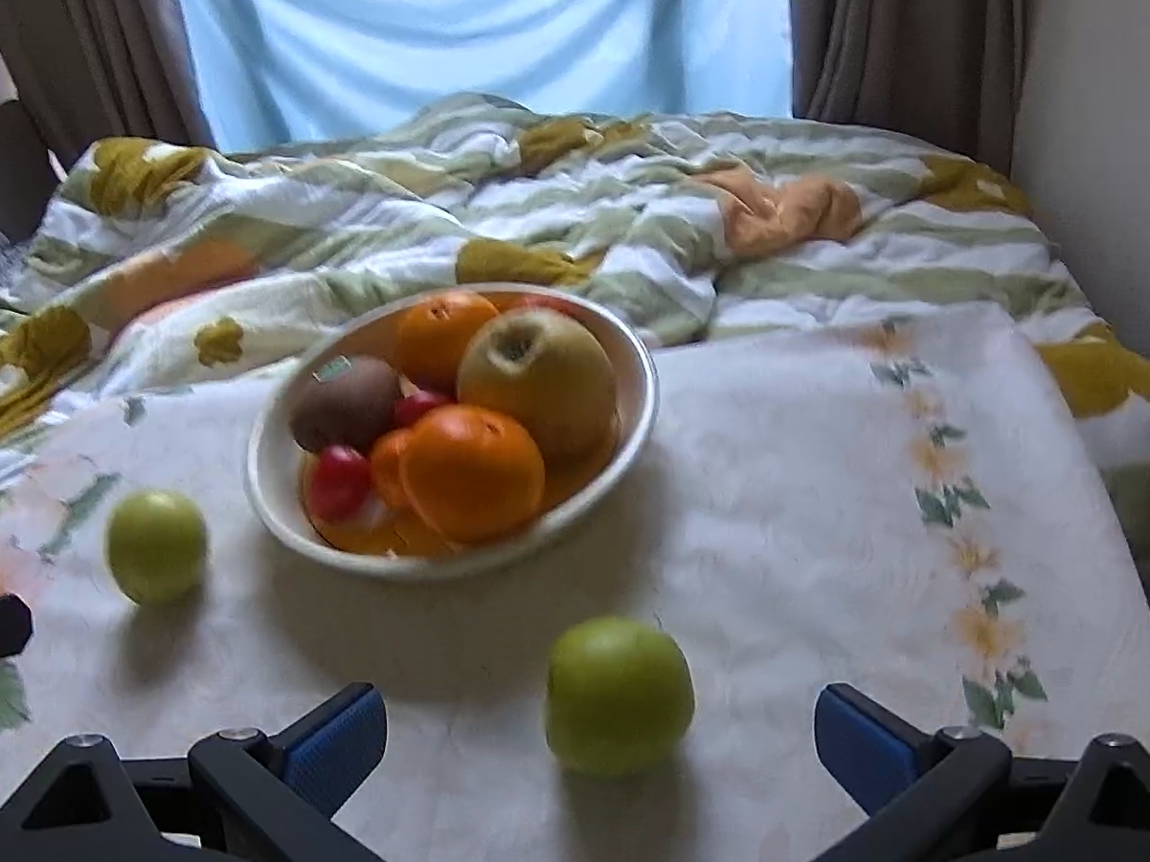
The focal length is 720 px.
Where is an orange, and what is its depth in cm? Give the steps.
Pixel: (470, 468)
Opposite edges: (445, 407), (499, 536)
Size in pixels = sqrt((499 - 445)^2 + (536 - 407)^2) = 140 px
Actual size: about 5.4 cm
Depth = focal length * actual size / size in pixels = 720 * 5.4 / 140 = 27.8 cm
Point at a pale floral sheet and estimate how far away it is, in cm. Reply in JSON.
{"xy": [880, 507], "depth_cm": 30.1}
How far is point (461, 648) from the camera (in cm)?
27.3
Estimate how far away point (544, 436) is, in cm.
29.7
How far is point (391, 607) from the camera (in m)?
0.29
